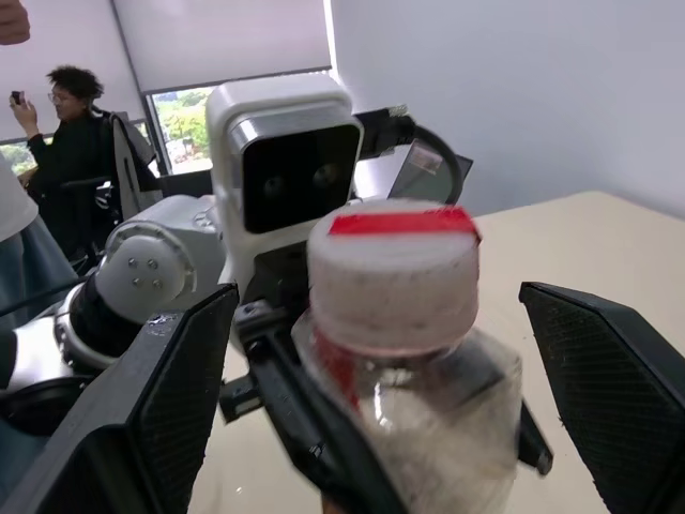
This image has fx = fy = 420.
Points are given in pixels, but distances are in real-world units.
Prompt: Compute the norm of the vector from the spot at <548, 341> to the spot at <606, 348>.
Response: around 2.0 cm

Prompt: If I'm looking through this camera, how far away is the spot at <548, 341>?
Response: around 9.3 cm

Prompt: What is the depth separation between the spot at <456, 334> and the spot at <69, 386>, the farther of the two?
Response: around 15.7 cm

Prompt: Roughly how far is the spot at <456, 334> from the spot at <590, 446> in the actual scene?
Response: around 3.1 cm

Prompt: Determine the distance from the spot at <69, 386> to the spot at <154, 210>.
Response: around 12.0 cm

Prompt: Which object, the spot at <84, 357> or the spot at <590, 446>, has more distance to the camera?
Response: the spot at <84, 357>

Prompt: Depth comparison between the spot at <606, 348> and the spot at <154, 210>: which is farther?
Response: the spot at <154, 210>

